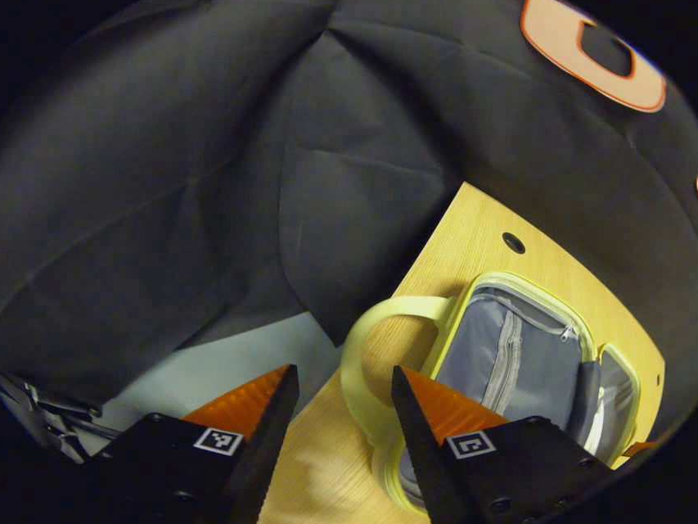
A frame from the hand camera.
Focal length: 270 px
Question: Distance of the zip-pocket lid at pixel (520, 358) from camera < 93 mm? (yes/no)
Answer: No.

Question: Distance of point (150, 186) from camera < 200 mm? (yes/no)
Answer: No.

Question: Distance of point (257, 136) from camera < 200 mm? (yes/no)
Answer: No.

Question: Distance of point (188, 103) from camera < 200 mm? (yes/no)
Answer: No.

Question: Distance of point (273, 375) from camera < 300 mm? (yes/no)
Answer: Yes.

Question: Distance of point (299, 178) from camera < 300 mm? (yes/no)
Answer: No.

